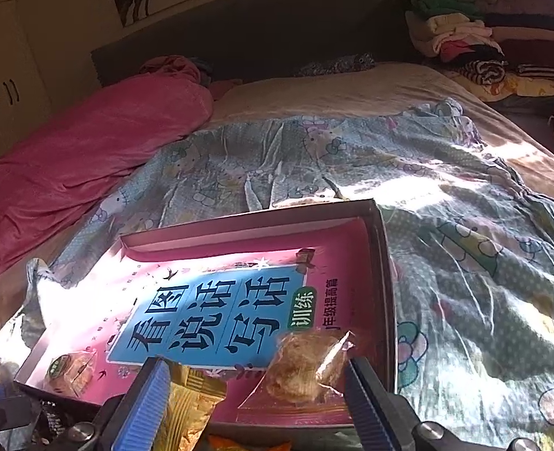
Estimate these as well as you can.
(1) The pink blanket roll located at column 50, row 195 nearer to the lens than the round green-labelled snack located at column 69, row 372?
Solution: No.
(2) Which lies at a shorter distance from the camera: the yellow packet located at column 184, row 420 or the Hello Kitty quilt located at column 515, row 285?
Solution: The yellow packet.
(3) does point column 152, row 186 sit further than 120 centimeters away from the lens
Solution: No.
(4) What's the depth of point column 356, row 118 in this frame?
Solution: Approximately 61.9 centimeters.
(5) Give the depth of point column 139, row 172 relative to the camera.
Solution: Approximately 65.8 centimeters.
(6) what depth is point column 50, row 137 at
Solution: Approximately 69.1 centimeters.
